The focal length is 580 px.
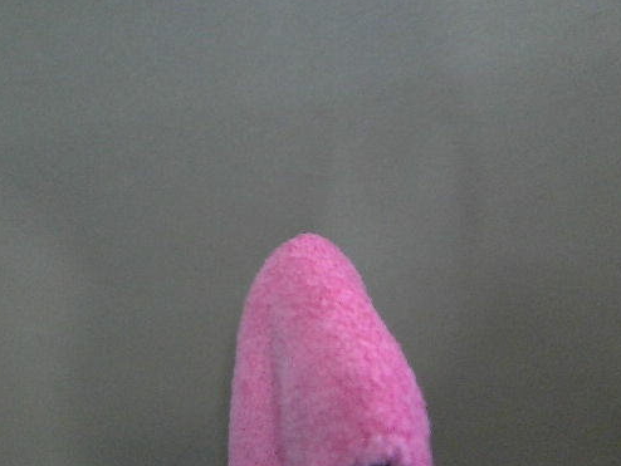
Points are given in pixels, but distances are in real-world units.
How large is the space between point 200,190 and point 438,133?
3.89 inches

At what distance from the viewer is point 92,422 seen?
255mm

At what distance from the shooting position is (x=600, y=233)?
0.244 m

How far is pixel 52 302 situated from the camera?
244 mm

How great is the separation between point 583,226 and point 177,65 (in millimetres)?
176

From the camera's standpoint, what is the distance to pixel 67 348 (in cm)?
24.9

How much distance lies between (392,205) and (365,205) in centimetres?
1.1

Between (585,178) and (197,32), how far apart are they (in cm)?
16.5

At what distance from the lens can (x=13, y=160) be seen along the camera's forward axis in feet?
0.764

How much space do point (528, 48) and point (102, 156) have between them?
6.89 inches

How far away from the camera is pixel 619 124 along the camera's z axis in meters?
0.236

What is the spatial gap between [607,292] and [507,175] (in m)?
0.065

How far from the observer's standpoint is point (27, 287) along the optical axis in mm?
243

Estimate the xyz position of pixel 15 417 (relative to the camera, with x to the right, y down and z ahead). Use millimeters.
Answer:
(-131, 82, 254)

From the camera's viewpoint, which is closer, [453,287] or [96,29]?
[96,29]

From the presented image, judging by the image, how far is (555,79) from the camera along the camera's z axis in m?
0.232

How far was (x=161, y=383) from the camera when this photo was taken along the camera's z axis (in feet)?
0.828

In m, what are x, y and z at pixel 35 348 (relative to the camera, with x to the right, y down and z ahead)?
(-0.120, 0.050, 0.248)

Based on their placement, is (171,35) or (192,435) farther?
(192,435)

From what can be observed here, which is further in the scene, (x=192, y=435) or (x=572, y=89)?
(x=192, y=435)

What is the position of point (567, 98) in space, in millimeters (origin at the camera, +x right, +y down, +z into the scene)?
(101, -53, 233)
